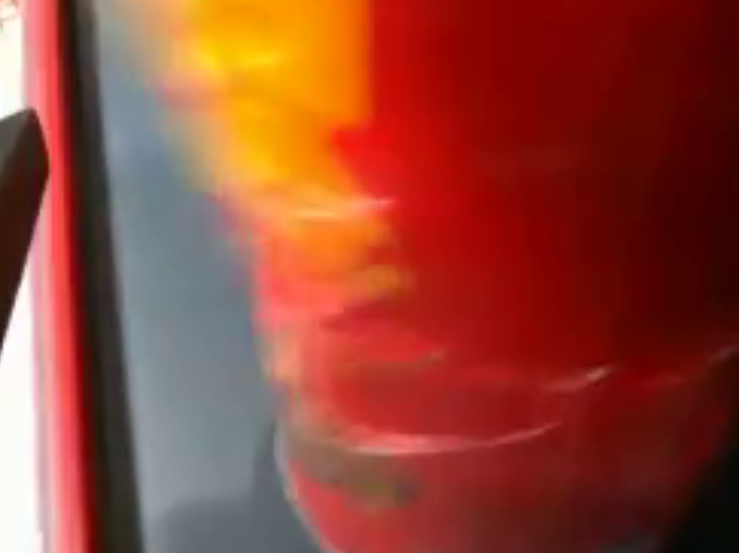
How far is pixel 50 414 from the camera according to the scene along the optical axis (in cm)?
17.8

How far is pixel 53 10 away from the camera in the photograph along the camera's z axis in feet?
0.760

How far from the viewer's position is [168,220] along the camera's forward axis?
0.203 metres

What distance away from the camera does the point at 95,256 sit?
198 mm

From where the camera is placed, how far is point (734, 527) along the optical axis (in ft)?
0.540

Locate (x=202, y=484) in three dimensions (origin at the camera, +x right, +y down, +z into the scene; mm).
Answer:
(-29, 36, 176)

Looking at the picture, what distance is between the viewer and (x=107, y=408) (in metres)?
0.181

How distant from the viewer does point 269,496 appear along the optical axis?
17.4 centimetres

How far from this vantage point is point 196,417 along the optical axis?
0.182 meters

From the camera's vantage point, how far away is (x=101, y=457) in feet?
0.575
